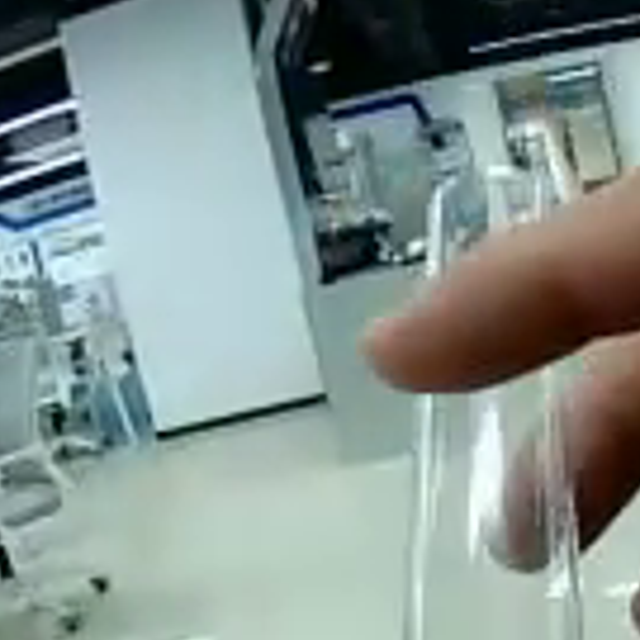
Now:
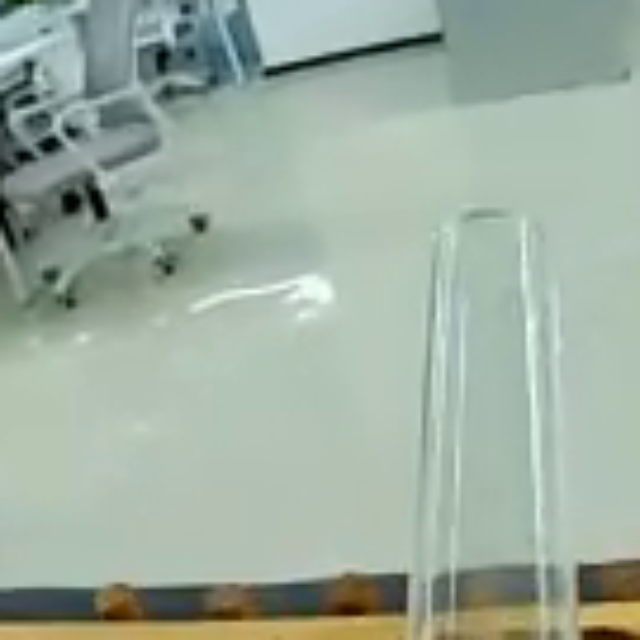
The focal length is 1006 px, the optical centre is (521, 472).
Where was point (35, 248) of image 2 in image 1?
out of view
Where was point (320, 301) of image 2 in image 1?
out of view
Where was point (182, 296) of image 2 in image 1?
out of view
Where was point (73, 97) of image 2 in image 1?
out of view
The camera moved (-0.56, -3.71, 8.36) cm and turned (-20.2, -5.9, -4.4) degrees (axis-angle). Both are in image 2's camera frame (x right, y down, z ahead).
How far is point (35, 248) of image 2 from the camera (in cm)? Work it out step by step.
In image 1: out of view, so can't triangulate
Depth ≈ 314.6 cm
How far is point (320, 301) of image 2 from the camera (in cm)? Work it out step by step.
In image 1: out of view, so can't triangulate
Depth ≈ 248.6 cm
